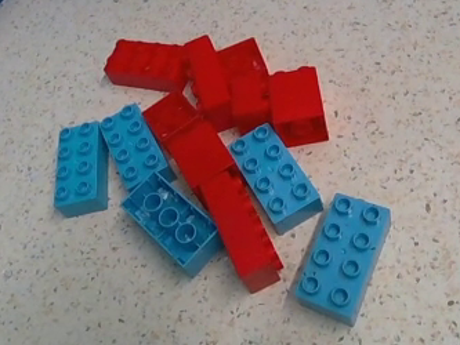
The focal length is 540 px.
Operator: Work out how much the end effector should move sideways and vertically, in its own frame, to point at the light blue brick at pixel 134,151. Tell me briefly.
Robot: Shift 2.2 inches left and 4.3 inches down.
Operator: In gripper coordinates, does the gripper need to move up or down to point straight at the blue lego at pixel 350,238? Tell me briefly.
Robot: It's down.
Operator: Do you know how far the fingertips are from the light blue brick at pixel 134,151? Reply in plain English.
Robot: Distance from the fingertips to the light blue brick at pixel 134,151: 11.0 inches.
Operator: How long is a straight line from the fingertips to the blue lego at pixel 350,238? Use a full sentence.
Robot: The separation between the fingertips and the blue lego at pixel 350,238 measures 8.4 inches.
